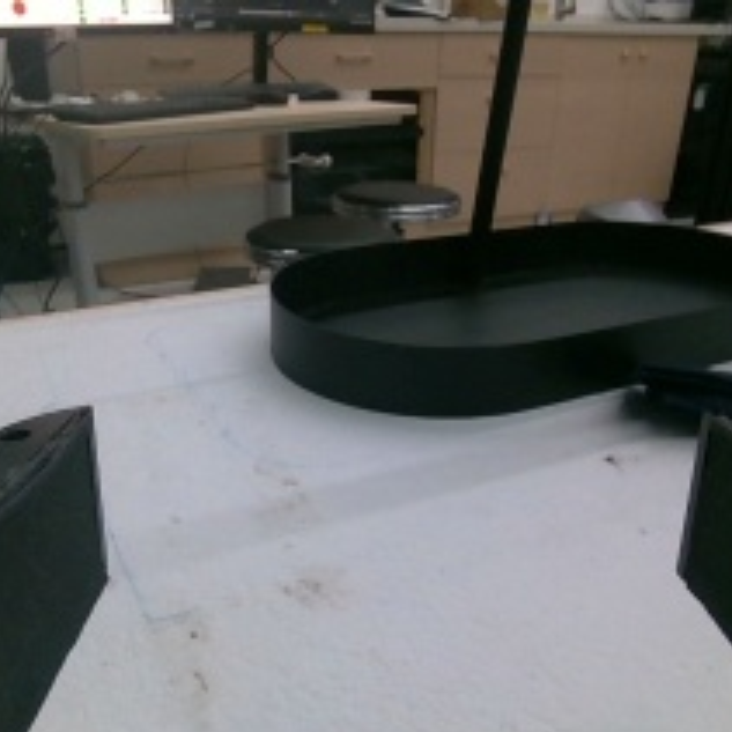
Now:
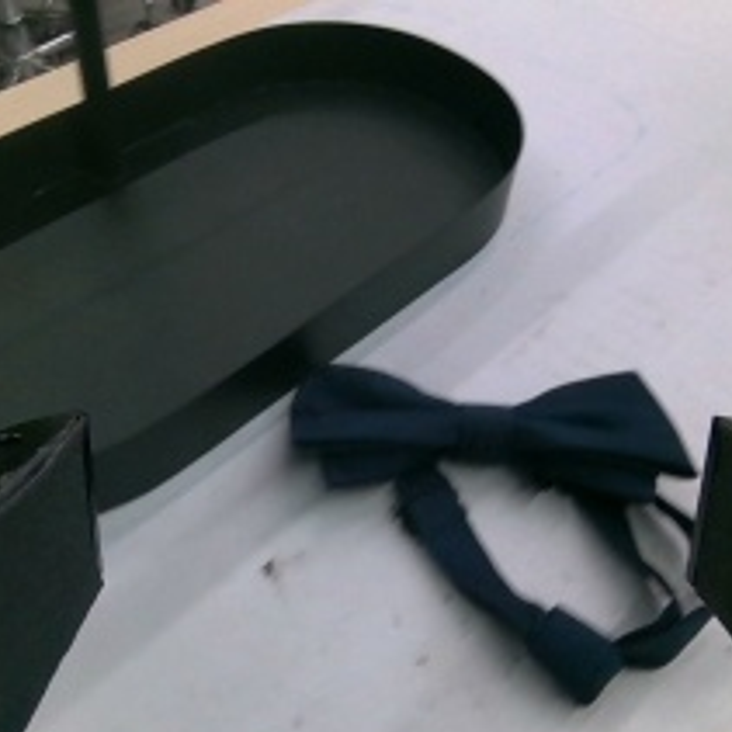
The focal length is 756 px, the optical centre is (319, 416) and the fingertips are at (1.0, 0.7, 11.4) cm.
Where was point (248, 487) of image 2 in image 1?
[590, 422]
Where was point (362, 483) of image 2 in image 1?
[691, 433]
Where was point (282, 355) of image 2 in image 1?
[606, 358]
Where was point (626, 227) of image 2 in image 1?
out of view
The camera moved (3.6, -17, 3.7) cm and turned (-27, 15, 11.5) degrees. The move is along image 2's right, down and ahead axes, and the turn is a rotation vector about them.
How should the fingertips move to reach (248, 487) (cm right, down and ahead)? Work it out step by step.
Match in image 1: (590, 422)
Lens distortion: small
With the camera's turn undone = (590, 422) rotated by (27, -15, -11.5) degrees = (357, 9)
Disparity in y = 9 - 487 = -478 px
Pixels from centre = 9 - 416 = -407 px
Depth = (focal length * move down - pixels from centre * move ahead) / disparity = (756 * (-17) - (-407) * 3.7) / (-478) = (-12852 - (-1505.9)) / (-478) = -11346.1 / (-478) = 23.7 cm
Right of the camera = (x - centre x) * depth / focal length = (248 - 319) * 23.7 / 756 = -2.2 cm
Down from the camera = (y - centre y) * depth / focal length = (487 - 416) * 23.7 / 756 = 2.2 cm
Offset = (right, down, depth) - fingertips = (-2.2, 2.2, 23.7) - (1.0, 0.7, 11.4) = (-3.2, 1.5, 12.3) cm
Would closing now pinch that exact spot? no
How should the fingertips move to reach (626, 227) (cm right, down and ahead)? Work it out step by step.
Match in image 1: out of view, so can't triangulate
Depth: about 31.7 cm
Right of the camera = (x - centre x) * depth / focal length = (626 - 319) * 31.7 / 756 = 12.9 cm
Down from the camera = (y - centre y) * depth / focal length = (227 - 416) * 31.7 / 756 = -7.9 cm
Offset = (right, down, depth) - fingertips = (12.9, -7.9, 31.7) - (1.0, 0.7, 11.4) = (11.9, -8.6, 20.3) cm
Would closing now pinch that exact spot? no
